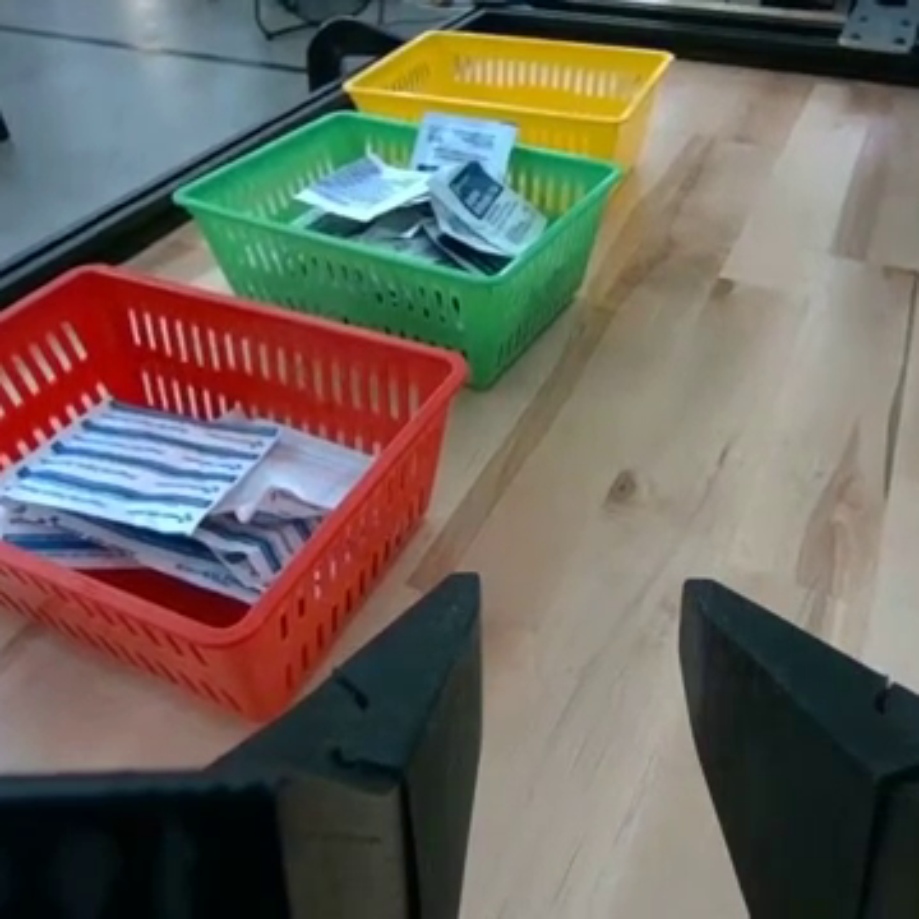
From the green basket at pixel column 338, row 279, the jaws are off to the right as seen in the photo.
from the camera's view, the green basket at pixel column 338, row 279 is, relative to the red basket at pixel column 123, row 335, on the right.
